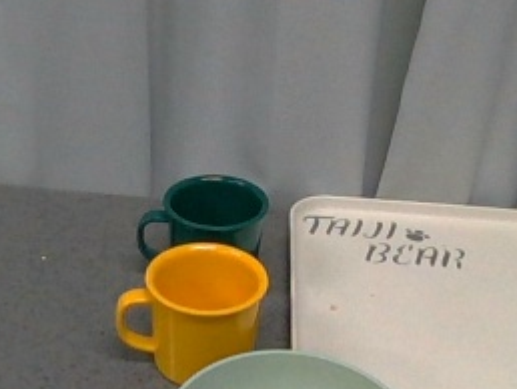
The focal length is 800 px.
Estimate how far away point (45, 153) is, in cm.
72.8
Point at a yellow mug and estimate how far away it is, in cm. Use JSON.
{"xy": [203, 291], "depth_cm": 54.0}
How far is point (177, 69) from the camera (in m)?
0.68
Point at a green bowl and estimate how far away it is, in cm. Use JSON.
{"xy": [297, 385], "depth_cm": 46.6}
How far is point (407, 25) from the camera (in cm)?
64.2
